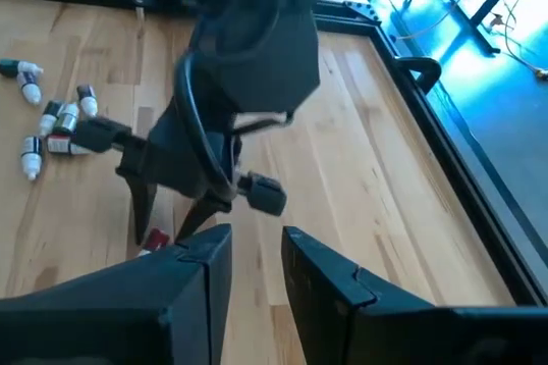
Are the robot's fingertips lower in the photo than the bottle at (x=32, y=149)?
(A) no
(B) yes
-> B
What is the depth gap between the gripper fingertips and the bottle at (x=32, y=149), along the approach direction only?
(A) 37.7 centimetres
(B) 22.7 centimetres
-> B
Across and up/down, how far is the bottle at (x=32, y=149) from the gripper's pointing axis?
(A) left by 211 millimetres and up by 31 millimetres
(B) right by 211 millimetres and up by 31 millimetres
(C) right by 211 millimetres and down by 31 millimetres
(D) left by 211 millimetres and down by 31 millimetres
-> D
